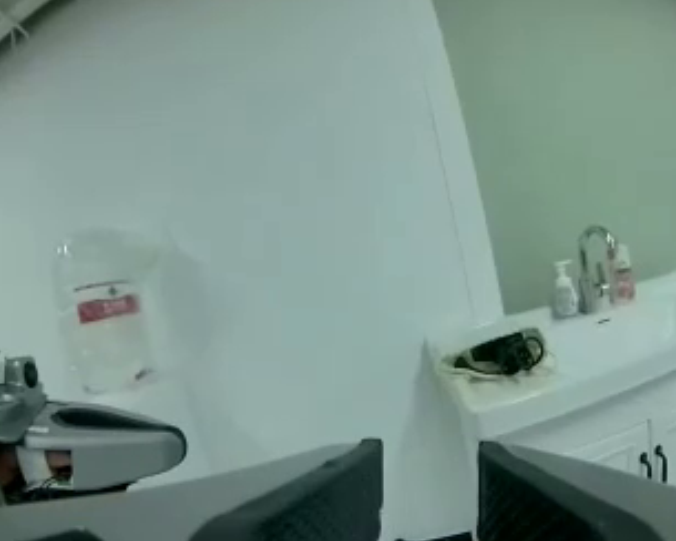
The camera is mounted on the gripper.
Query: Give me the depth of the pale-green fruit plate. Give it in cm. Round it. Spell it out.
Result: not in frame
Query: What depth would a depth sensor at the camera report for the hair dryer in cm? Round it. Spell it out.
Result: fifty-nine centimetres
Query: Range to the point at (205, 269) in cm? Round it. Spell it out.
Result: one hundred eight centimetres
